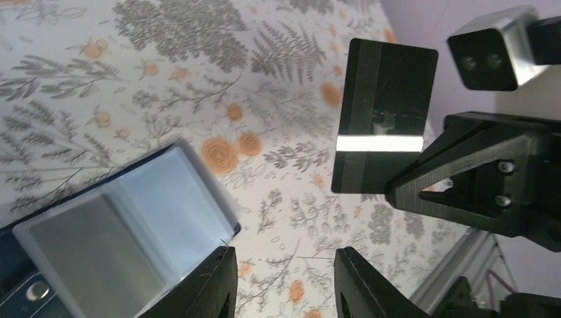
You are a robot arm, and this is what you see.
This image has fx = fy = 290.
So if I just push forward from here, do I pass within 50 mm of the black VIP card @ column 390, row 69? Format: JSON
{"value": false}
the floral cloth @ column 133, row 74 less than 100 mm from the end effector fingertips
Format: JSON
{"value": false}
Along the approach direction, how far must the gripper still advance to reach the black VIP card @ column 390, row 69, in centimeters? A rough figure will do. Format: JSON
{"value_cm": 9}
